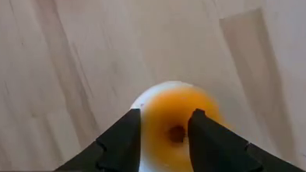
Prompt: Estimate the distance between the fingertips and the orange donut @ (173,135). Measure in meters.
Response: 0.006 m

